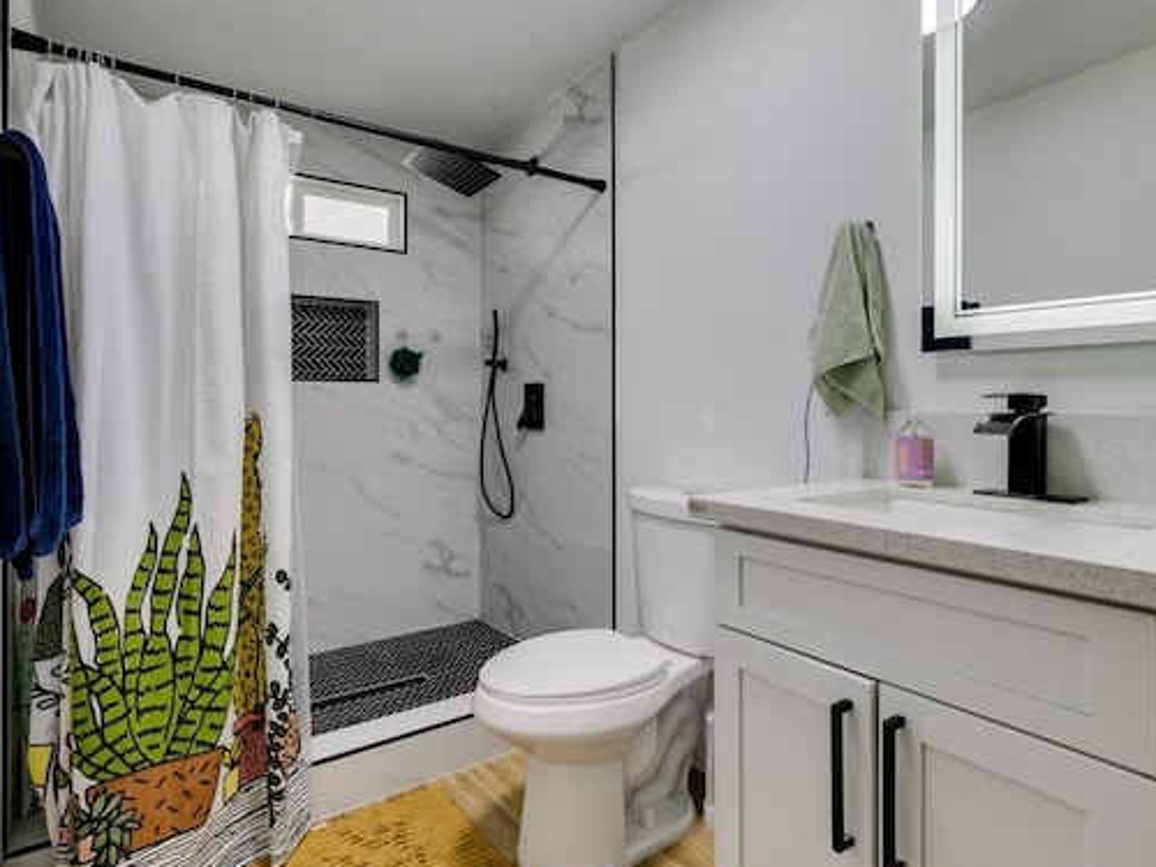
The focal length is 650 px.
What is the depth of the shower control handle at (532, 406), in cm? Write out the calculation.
Edge pixels: (531, 381), (530, 431)
Actual size ≈ 21.1 cm
Size in pixels = √((531 − 530)² + (431 − 381)²) = 50 px
Distance from the camera = focal length × actual size / size in pixels = 650 × 21.1 / 50 = 274.3 cm
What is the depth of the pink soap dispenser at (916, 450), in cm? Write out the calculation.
Edge pixels: (914, 414), (914, 486)
Actual size ≈ 15.0 cm
Size in pixels = 486 − 414 = 72 px
Distance from the camera = focal length × actual size / size in pixels = 650 × 15.0 / 72 = 135.4 cm
